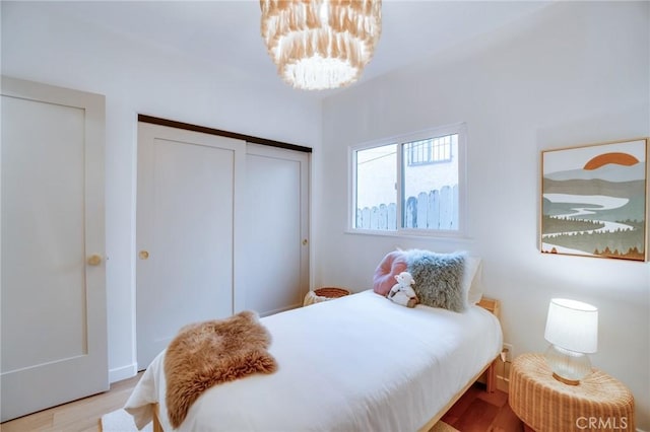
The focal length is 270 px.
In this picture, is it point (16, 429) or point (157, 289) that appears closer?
point (16, 429)

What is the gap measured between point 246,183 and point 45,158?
152 centimetres

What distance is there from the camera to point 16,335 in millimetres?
1711

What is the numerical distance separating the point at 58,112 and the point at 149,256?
1.20m

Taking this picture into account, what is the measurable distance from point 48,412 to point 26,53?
240 cm

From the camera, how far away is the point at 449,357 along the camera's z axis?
142cm

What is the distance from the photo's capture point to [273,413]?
36.5 inches

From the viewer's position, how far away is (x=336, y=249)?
3.32 metres

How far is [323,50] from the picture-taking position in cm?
119

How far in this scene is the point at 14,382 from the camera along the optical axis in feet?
5.55

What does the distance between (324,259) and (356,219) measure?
2.30 feet

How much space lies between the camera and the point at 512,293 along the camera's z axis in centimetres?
199

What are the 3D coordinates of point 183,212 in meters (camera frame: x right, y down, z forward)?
(-1.30, -0.03, 2.47)

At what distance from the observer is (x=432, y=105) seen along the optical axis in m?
2.45

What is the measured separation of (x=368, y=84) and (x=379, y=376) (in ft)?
9.22

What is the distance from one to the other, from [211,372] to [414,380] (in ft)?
2.89

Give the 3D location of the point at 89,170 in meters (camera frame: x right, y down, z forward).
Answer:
(-1.69, -0.32, 1.93)

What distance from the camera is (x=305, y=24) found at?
3.62 feet

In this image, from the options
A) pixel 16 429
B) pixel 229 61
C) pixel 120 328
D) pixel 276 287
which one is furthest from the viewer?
pixel 276 287

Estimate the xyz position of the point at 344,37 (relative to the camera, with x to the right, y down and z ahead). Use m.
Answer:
(0.09, -0.80, 1.20)

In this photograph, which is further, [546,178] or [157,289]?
[157,289]

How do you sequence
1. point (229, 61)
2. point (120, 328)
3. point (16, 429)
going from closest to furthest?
point (16, 429)
point (120, 328)
point (229, 61)

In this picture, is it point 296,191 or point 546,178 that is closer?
point 546,178
